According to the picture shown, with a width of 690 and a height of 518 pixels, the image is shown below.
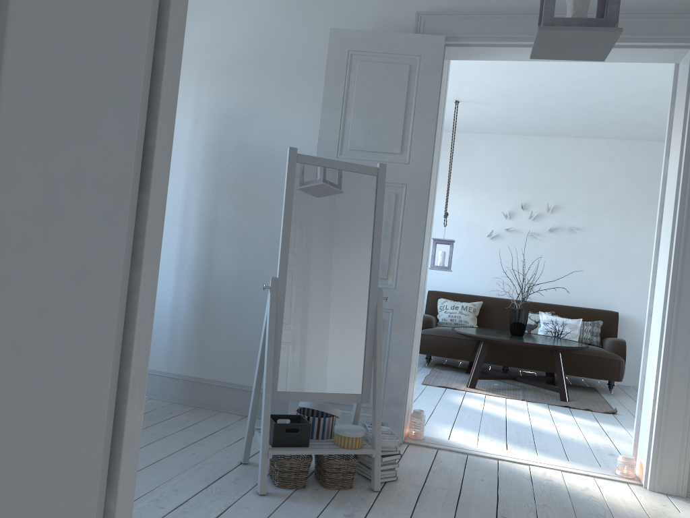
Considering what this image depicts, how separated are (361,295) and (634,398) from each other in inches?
174

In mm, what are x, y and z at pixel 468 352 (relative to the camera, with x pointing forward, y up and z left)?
(6320, -871, -1308)

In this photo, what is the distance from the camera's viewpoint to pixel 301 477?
2.70m

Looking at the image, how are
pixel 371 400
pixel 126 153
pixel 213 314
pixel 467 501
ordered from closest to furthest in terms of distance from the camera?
pixel 126 153
pixel 467 501
pixel 371 400
pixel 213 314

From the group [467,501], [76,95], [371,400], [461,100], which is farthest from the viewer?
[461,100]

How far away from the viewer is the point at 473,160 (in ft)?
24.1

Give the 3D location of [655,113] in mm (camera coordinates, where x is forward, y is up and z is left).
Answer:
(5846, 1528, -3036)

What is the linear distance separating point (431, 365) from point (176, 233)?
378 centimetres

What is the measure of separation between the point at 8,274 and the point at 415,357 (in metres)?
3.17

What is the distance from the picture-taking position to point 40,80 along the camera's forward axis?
596 millimetres

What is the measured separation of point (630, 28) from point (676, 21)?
220 millimetres

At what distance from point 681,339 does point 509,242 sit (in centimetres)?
419

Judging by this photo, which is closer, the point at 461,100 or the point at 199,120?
the point at 199,120

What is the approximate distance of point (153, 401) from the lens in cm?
380

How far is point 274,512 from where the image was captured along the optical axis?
7.62ft

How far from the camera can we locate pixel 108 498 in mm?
808

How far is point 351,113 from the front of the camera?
136 inches

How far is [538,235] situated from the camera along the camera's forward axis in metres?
7.11

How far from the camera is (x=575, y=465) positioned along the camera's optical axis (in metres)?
3.35

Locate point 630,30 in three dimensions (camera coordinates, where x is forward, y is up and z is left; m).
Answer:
(3.18, 1.27, -1.52)

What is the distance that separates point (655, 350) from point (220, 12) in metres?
3.30

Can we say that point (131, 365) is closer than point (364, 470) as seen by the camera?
Yes

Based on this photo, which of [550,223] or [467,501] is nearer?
[467,501]
